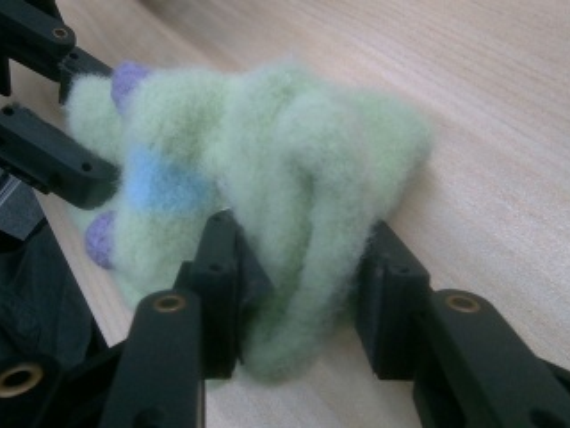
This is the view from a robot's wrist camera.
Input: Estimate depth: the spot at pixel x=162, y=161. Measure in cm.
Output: 11.4 cm or so.
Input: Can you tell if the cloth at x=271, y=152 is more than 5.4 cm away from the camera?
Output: yes
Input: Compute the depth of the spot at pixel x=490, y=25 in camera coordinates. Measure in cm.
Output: I'd say 12.3 cm.
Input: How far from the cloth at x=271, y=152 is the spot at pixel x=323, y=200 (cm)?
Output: I get 1.6 cm.
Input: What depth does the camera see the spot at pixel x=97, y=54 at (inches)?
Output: Approximately 7.7 in.
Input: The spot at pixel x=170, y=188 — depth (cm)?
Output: 11.6 cm.
